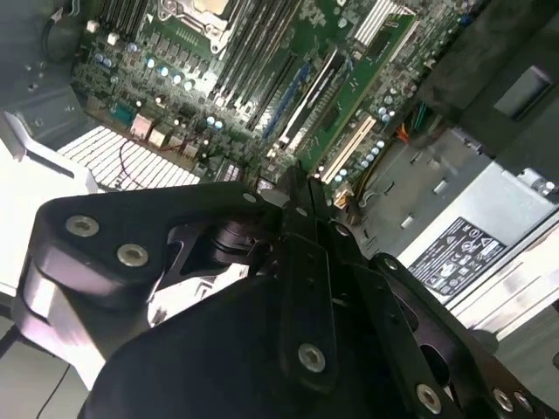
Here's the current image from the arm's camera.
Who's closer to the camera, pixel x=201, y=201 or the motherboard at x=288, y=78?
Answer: pixel x=201, y=201
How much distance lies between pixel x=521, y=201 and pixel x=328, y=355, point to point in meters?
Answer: 0.244 m
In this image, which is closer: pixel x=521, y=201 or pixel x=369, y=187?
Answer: pixel x=521, y=201
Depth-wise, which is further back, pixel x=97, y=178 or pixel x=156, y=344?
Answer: pixel x=97, y=178
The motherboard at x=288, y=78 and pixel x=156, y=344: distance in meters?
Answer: 0.329 m
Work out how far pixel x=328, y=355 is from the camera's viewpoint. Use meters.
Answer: 0.068 m
